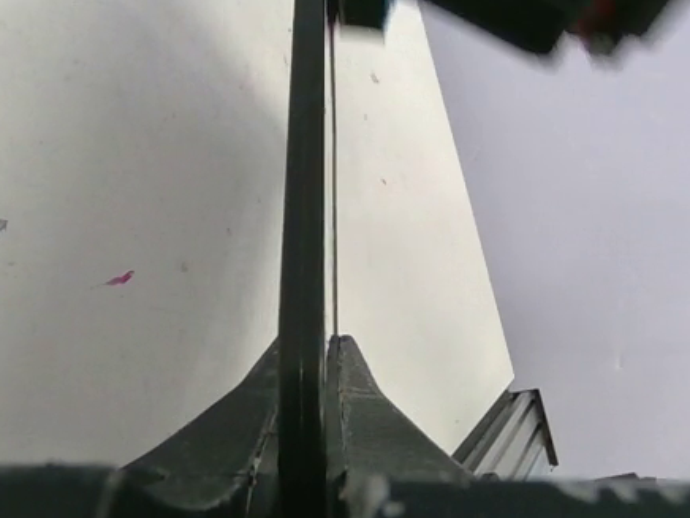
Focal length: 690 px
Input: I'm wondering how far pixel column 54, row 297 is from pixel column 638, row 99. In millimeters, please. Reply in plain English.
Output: That's roughly 631 mm.
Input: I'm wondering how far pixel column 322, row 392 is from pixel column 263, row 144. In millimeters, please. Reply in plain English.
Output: That's roughly 320 mm.
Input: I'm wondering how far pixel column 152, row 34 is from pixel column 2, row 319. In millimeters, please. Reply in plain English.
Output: That's roughly 172 mm.
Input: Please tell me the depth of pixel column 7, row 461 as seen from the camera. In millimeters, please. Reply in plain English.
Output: 225 mm.
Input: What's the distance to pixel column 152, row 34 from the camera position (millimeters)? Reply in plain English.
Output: Its depth is about 342 mm.
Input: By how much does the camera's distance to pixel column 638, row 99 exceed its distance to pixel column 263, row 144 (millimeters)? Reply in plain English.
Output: by 291 mm
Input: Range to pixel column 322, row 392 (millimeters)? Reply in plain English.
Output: It's about 106 mm away.
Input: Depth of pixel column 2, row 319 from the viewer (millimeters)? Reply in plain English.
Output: Somewhere near 236 mm.
